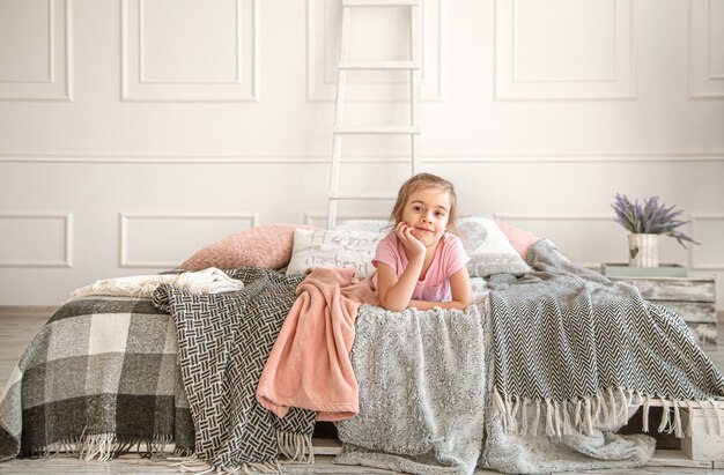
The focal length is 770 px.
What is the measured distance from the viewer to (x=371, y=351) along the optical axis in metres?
1.86

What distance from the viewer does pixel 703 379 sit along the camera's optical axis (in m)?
1.85

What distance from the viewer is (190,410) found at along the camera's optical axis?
1.85 meters

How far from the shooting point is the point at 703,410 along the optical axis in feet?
5.90

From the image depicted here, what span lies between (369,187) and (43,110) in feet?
5.46

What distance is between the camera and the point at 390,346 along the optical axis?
186 centimetres

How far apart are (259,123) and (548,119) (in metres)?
1.40

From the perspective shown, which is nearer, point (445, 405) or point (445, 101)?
point (445, 405)

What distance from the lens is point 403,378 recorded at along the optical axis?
1.83 meters

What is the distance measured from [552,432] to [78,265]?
2780 millimetres

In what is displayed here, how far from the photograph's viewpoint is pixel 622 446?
1818mm

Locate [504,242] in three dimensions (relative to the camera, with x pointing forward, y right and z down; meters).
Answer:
(2.97, 0.55, 0.02)

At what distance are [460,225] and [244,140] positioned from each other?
127 centimetres

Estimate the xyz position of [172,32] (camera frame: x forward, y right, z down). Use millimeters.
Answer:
(3742, -925, -1001)

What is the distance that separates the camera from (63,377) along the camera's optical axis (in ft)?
6.23

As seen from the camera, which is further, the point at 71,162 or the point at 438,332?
the point at 71,162

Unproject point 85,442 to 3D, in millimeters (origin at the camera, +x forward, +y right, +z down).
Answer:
(1861, -674, 498)

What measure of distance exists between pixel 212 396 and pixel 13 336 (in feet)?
6.00

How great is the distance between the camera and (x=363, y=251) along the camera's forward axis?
2854mm

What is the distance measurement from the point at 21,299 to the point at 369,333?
2625 millimetres

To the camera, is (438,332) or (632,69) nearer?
(438,332)
